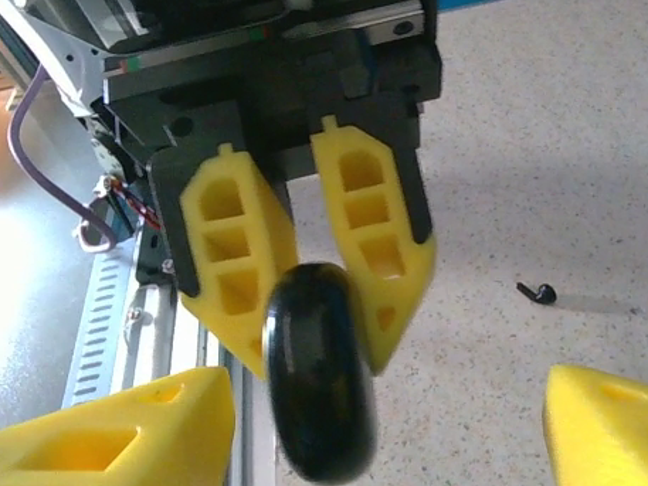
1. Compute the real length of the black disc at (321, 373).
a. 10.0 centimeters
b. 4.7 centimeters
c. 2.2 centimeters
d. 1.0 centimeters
b
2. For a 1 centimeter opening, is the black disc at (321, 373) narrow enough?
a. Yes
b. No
b
